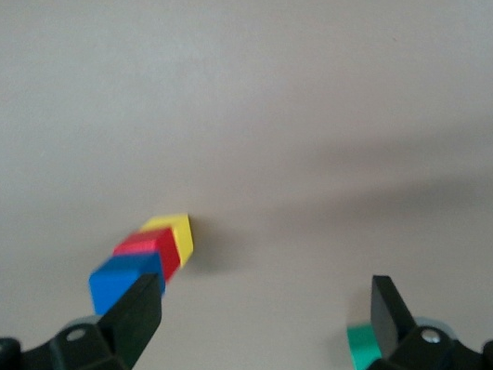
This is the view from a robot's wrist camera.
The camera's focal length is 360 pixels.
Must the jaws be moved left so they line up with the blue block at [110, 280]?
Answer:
Yes
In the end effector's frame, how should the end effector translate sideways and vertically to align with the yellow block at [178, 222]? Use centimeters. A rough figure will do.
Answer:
To line the gripper up with the yellow block at [178, 222] in its own frame, it should move 13 centimeters left and 6 centimeters down.
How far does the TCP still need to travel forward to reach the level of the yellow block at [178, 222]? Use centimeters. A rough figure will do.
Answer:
The forward distance from the fingertips along the gripper's pointing direction to the yellow block at [178, 222] is 28 centimeters.
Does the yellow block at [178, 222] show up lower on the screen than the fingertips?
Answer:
No.
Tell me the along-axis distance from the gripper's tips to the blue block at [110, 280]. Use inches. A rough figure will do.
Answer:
For the fingertips to be even with the blue block at [110, 280], the arm must advance 6 inches.
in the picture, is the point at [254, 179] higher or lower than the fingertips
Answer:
The point at [254, 179] is higher in the picture.
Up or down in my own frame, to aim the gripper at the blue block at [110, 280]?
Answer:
To aim directly at the blue block at [110, 280], the end effector must shift, in its own frame, down.
